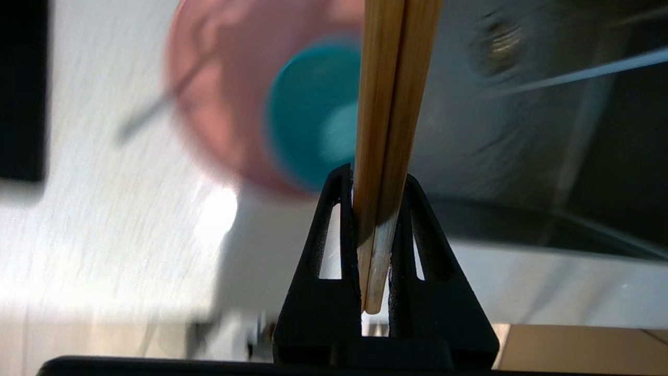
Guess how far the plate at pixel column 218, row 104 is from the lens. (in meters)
Its depth is about 0.272 m.
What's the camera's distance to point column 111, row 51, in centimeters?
Roughly 25.1 cm.
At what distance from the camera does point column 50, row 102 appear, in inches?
I'd estimate 9.8 in.
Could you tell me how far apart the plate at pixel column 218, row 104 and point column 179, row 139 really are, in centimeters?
approx 4.5 cm
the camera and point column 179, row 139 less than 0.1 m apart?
no
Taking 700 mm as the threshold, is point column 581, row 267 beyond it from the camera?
no
